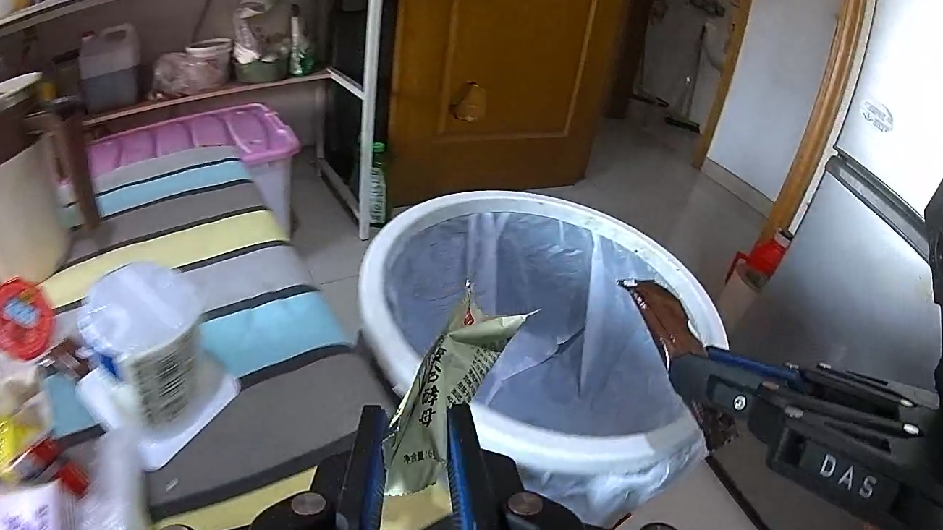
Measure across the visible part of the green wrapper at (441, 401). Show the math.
Actual size ≈ 6.4 cm
Edges: (392, 494), (486, 317)
Size in pixels = √((486 - 392)² + (494 - 317)²) = 200 px
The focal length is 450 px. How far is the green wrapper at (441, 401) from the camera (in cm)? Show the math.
Distance = focal length × actual size / size in pixels = 450 × 6.4 / 200 = 14.4 cm
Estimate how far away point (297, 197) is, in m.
1.317
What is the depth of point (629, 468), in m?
0.179
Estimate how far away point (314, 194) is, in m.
1.344
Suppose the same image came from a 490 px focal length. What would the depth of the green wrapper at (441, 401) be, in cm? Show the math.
Distance = focal length × actual size / size in pixels = 490 × 6.4 / 200 = 15.7 cm
